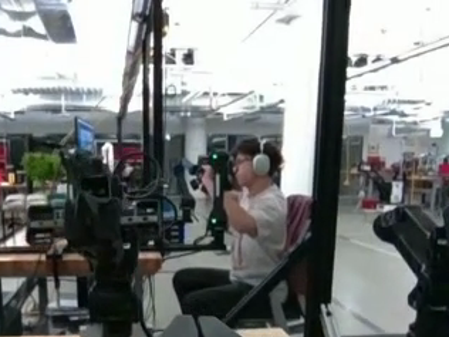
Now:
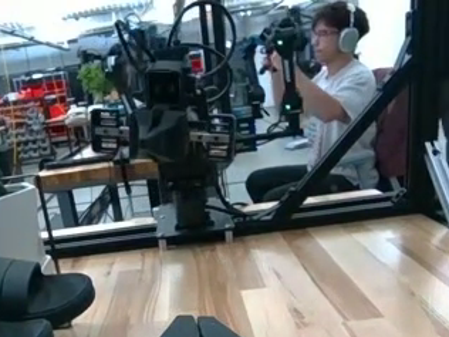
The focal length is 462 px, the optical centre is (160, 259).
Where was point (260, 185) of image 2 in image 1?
[185, 283]
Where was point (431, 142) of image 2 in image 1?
[325, 305]
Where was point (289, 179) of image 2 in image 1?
[210, 282]
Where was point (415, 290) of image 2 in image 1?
out of view
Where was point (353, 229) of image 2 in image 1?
out of view
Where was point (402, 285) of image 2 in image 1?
out of view
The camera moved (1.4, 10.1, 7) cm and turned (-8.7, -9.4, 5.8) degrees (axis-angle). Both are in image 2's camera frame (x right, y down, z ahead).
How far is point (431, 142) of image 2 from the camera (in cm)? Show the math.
Match in image 1: (325, 305)
Lens distortion: small
With the camera's turn undone = (325, 305) rotated by (8.7, 9.4, -5.8) degrees = (417, 213)
Shift in y = 213 - 142 = 71 px
Pixels from centre = 213 - 259 = -46 px
Depth = (focal length * move down - pixels from centre * move ahead) / shift = (462 * 10.1 - (-46) * 7) / 71 = (4666.2 - (-322)) / 71 = 4988.2 / 71 = 70.3 cm
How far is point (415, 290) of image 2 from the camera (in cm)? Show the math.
Match in image 1: out of view, so can't triangulate
Estimated depth: about 50.4 cm
